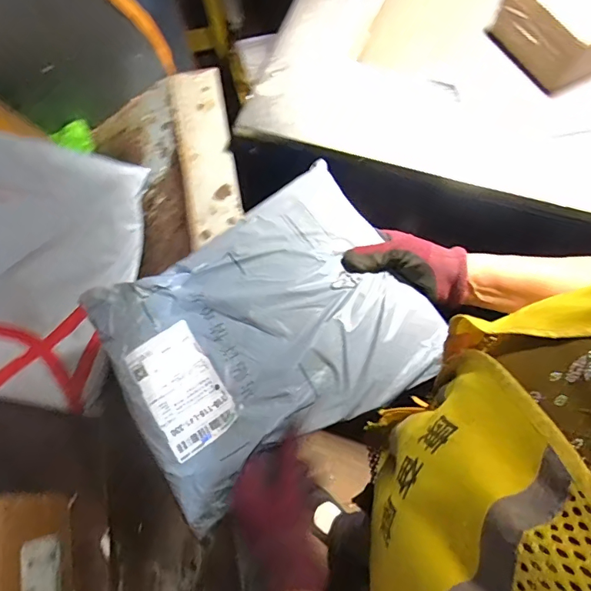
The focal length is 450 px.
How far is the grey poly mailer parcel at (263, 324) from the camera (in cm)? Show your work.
Opposite edges: (154, 457), (430, 300)
Physical size ~ 33.2 cm
Size in the image = sqrt((430 - 154)**2 + (457 - 300)**2) = 318 px
Depth = focal length * physical size / size in the image = 450 * 33.2 / 318 = 47.0 cm
